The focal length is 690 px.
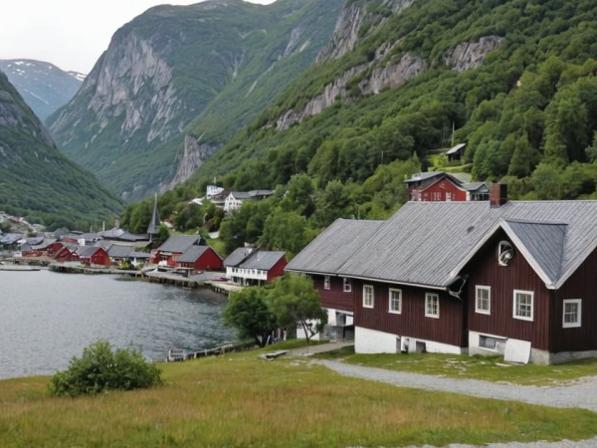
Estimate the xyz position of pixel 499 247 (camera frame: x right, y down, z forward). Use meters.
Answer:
(9.02, 1.05, 31.45)

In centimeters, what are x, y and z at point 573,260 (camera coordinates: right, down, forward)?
(1160, 154, 2976)

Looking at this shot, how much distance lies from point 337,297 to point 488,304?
16.2m

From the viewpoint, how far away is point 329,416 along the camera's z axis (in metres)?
18.1

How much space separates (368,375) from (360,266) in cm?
1145

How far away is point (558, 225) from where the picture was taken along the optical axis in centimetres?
3194

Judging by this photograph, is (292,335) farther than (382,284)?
Yes

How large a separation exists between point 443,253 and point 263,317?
71.8 feet

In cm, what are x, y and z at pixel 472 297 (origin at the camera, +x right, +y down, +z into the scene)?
(820, 346, 3310)

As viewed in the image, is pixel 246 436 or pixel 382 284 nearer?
pixel 246 436

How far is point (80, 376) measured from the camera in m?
24.2

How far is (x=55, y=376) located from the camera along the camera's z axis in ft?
80.4

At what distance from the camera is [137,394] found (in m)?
23.0

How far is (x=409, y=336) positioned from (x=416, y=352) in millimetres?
1079

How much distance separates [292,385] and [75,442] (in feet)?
41.8

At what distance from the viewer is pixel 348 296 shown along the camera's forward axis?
4639cm

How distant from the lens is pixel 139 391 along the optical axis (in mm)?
24234

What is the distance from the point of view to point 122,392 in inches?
936

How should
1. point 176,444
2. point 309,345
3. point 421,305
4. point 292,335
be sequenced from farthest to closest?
point 292,335
point 309,345
point 421,305
point 176,444

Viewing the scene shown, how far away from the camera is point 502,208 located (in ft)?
121

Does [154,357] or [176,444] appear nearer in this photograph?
[176,444]

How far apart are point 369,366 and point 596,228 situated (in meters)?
11.9

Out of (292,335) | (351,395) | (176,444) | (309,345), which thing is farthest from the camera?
(292,335)
